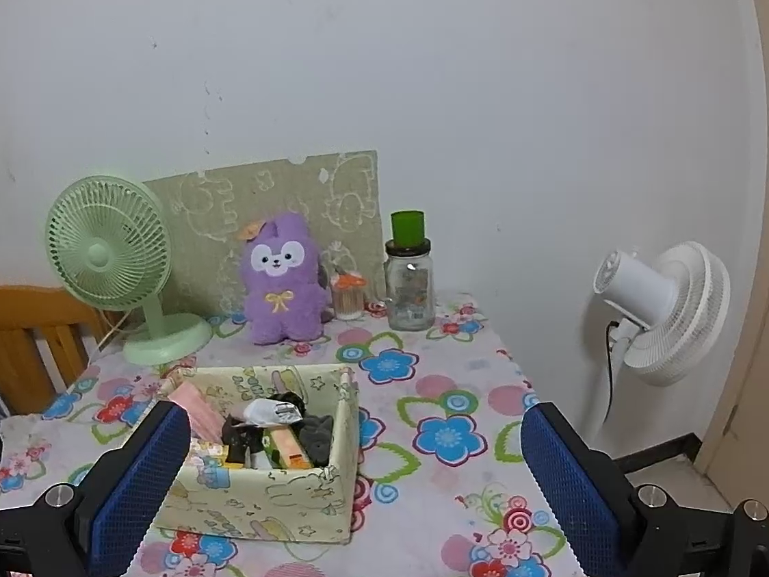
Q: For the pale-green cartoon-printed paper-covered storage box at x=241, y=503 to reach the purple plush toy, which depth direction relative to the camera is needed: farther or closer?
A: farther
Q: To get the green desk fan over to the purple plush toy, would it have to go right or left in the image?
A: right
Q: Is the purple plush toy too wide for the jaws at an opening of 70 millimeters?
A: yep
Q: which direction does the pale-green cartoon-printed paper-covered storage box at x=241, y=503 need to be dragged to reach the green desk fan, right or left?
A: left
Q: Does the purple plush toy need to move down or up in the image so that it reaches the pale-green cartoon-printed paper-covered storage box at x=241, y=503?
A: down
